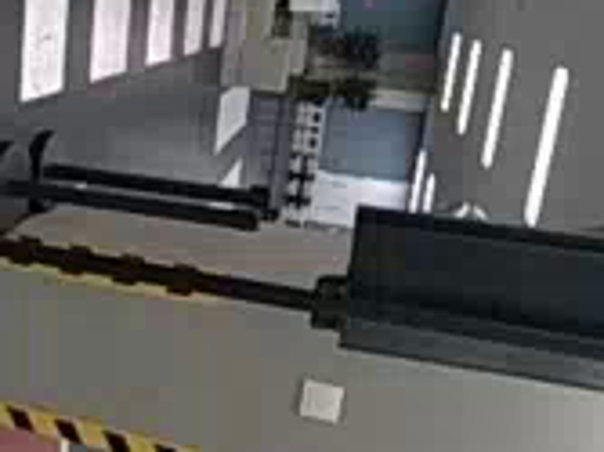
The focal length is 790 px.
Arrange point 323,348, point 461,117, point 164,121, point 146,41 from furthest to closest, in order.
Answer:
point 461,117
point 164,121
point 146,41
point 323,348

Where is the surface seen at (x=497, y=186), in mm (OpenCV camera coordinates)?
(1752, -384, 7822)

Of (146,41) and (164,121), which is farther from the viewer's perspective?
(164,121)

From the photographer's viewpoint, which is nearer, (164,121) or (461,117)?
(164,121)

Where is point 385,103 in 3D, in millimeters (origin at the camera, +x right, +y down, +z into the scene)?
(1256, -1974, 12960)

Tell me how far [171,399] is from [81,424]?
1.171ft

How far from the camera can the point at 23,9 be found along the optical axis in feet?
8.205

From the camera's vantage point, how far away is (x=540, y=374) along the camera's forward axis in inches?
74.42

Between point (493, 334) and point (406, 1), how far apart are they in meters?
11.476

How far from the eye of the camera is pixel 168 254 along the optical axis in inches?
106.03

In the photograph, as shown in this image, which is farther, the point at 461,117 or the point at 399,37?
the point at 399,37

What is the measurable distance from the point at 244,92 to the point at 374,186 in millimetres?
5511

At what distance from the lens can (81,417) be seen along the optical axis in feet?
8.902

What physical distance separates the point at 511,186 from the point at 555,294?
5.753 meters

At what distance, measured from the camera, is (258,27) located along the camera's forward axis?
7.107 meters

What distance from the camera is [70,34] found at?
2.974 metres

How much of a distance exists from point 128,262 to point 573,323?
0.944m

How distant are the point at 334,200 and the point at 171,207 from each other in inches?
427.25

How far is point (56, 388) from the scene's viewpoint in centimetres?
269.6

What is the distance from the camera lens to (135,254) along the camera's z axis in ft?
8.700

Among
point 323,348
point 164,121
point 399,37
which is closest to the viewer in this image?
point 323,348

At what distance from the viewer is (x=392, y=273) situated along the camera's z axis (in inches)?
70.24

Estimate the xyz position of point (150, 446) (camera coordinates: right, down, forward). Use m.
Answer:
(-0.531, 0.770, 2.718)
